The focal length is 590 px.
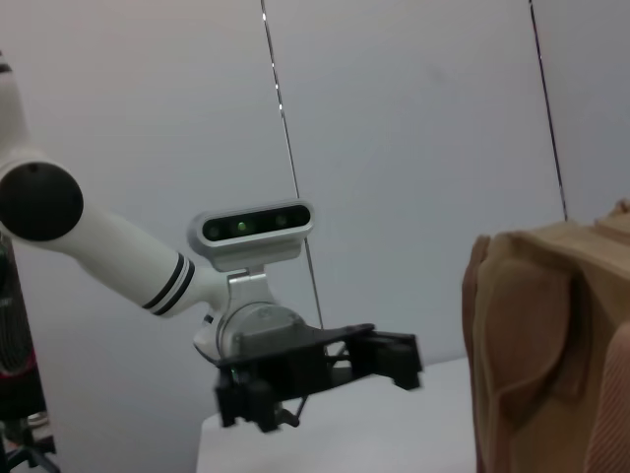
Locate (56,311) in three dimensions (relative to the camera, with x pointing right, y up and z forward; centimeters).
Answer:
(-36.3, -10.1, 82.5)

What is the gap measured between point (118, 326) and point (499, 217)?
576mm

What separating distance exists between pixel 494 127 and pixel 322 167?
0.876ft

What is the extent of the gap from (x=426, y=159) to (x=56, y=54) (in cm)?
54.0

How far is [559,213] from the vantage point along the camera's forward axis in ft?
2.995

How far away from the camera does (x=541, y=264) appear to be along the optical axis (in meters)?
0.287

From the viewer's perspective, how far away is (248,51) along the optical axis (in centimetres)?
85.8

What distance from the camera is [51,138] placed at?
2.700ft

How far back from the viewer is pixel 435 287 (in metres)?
0.893

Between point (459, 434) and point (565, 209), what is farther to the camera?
point (565, 209)

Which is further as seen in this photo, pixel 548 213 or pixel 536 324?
pixel 548 213

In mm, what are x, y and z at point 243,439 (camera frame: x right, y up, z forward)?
(-94, -241, 719)

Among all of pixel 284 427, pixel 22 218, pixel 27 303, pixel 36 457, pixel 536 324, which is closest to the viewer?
pixel 536 324

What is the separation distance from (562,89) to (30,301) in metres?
0.821

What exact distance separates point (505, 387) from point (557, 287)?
5.6cm

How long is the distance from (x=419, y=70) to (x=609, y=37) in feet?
0.950

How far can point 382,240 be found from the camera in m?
0.885

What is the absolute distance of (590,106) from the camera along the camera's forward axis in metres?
0.900

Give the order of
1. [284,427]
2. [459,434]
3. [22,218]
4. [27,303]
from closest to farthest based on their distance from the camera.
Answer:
[22,218]
[459,434]
[284,427]
[27,303]

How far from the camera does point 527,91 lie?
903mm

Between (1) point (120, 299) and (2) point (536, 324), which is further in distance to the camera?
(1) point (120, 299)

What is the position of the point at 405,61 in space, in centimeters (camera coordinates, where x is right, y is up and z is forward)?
(12.3, 26.0, 88.4)

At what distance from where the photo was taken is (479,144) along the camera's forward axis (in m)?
0.898
